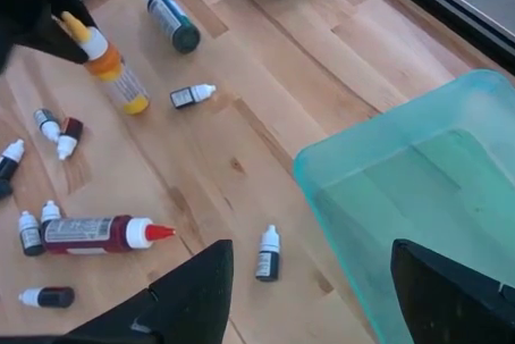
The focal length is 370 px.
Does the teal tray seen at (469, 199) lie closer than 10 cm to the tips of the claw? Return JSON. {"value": false}
